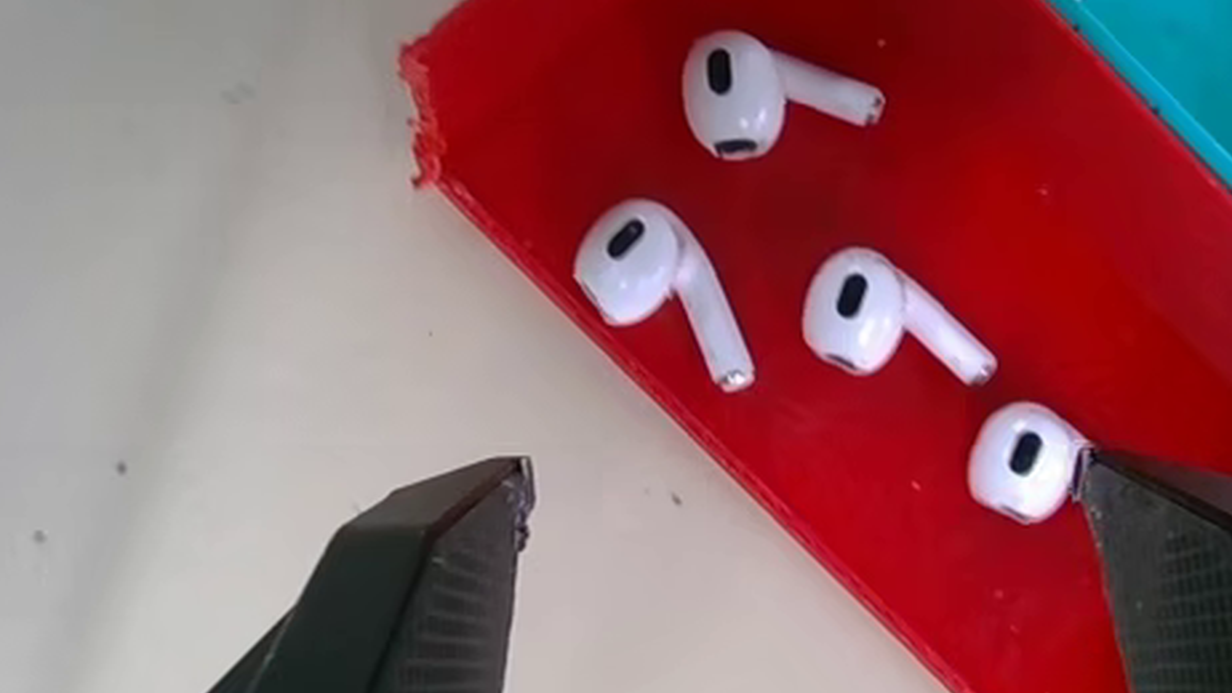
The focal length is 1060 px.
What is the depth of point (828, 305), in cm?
18.0
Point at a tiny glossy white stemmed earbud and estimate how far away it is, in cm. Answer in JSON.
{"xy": [740, 83], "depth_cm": 17.7}
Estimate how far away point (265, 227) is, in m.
0.177
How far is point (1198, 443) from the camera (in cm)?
20.5
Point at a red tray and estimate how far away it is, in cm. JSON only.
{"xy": [1137, 307], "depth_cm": 20.6}
